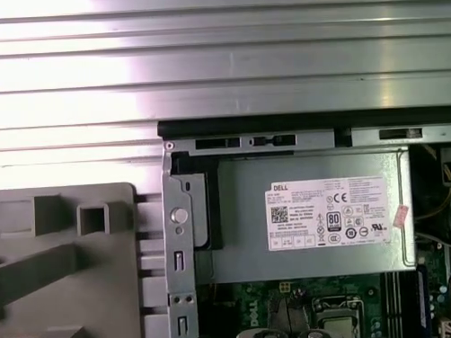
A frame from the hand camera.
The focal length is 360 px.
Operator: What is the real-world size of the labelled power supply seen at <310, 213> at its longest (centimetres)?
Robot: 13.9 cm.
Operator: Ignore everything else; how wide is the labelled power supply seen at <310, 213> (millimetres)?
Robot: 91 mm.
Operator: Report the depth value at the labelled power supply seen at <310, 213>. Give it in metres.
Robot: 0.224 m.
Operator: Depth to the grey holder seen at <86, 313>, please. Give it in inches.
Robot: 14.5 in.
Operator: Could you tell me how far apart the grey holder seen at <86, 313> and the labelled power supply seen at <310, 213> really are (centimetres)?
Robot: 28.4 cm.
